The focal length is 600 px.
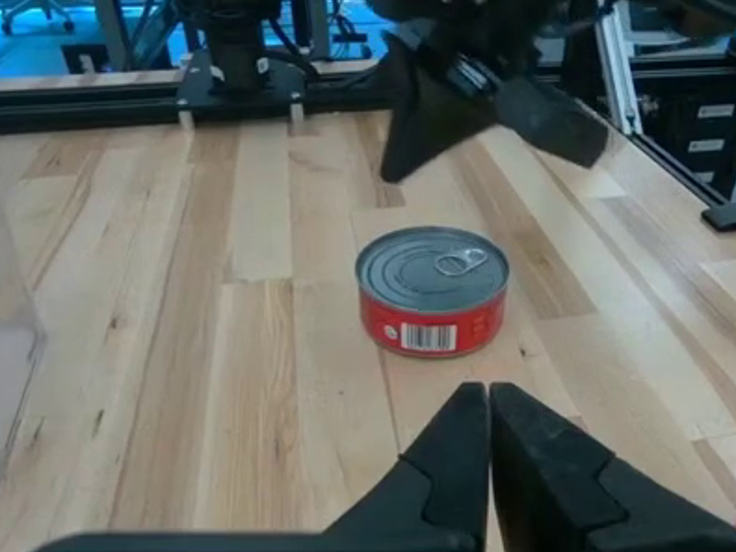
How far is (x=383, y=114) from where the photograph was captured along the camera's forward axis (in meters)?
0.628

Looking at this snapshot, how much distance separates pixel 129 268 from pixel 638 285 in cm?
32.8

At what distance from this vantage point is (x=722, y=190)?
713mm

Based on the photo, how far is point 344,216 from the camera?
0.455 m

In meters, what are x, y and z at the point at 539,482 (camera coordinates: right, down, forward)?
(0.021, 0.025, 0.070)

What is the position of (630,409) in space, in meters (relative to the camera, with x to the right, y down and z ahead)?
(0.129, 0.065, 0.279)

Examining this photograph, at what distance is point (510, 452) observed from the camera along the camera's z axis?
8.3cm

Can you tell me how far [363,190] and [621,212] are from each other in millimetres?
202

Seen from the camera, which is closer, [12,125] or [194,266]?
[194,266]

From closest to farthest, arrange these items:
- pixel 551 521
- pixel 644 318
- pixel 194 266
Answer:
pixel 551 521 → pixel 644 318 → pixel 194 266

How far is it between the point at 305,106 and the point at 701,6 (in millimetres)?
446

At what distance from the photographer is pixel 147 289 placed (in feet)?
1.278

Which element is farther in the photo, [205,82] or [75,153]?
[205,82]

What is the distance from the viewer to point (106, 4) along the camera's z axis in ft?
5.816

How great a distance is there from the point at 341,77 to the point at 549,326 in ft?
1.416

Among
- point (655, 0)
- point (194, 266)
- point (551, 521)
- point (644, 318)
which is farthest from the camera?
point (194, 266)

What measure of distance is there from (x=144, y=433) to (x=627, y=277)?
290mm

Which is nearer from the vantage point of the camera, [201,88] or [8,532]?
[8,532]

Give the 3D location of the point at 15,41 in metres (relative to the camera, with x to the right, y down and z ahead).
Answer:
(-2.075, -1.388, 3.882)

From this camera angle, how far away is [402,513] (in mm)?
59

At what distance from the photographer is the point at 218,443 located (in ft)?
0.927

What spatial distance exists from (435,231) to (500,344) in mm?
83

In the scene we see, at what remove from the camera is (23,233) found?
0.456 metres
